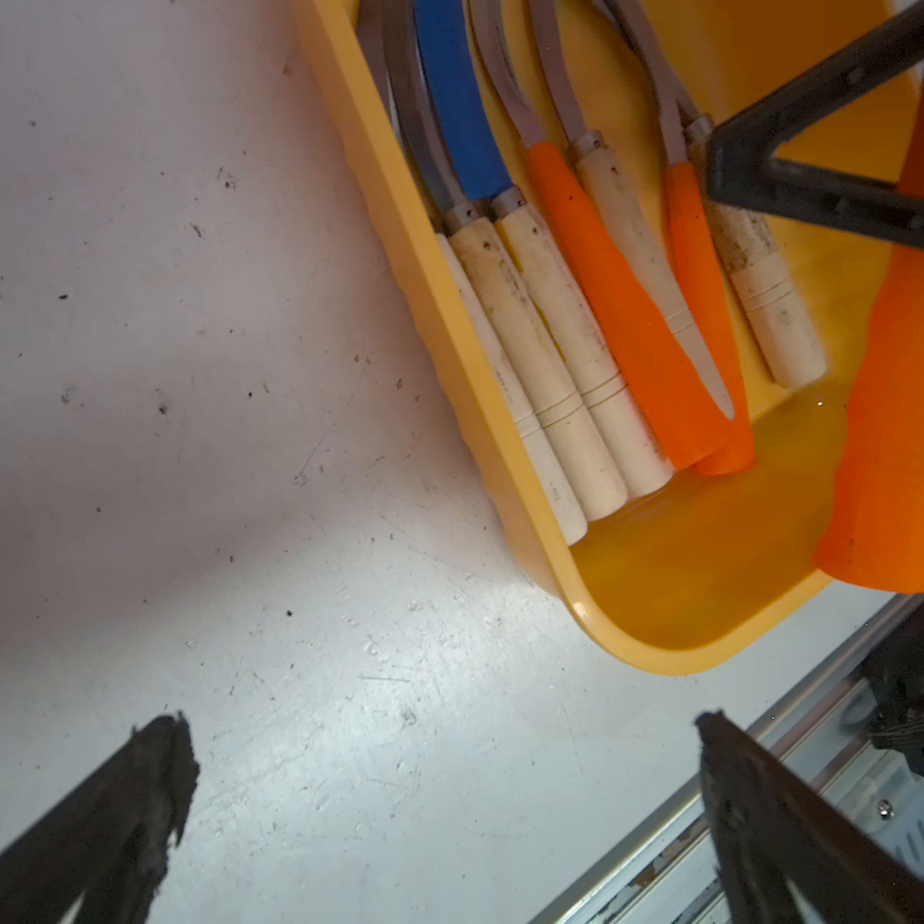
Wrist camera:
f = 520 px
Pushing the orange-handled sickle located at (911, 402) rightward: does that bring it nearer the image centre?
no
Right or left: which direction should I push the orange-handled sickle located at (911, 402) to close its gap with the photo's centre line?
left
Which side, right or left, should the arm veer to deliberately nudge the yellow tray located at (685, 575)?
right
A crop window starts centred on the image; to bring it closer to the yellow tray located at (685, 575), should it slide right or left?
right
